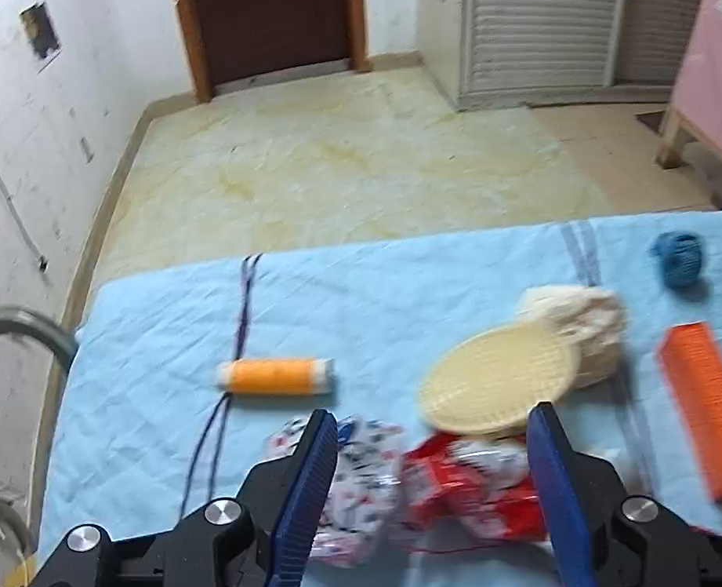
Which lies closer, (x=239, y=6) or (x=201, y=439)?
(x=201, y=439)

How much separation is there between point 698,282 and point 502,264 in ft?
0.43

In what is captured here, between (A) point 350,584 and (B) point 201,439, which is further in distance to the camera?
(B) point 201,439

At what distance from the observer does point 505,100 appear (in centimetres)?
190.1

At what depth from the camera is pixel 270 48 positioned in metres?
2.19

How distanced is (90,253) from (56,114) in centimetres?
49.0

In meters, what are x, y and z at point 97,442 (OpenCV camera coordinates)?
(-0.142, 0.077, 0.220)

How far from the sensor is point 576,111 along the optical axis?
1.90 metres

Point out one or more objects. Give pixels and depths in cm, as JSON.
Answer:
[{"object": "white patterned wrapper", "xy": [359, 497], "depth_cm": 16.7}, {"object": "round cream lid", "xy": [501, 386], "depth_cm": 18.7}, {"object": "orange spool", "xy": [273, 377], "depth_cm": 22.6}]

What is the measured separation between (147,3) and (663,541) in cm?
250.8

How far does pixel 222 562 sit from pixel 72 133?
1783 millimetres

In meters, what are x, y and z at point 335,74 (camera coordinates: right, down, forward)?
(-0.159, -1.119, 2.307)

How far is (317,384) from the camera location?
0.22m

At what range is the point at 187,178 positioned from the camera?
177.8 centimetres

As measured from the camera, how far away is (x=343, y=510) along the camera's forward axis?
0.535 feet

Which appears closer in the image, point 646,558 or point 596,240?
point 646,558

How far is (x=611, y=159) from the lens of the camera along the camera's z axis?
1.62 metres

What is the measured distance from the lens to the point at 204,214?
5.256 feet
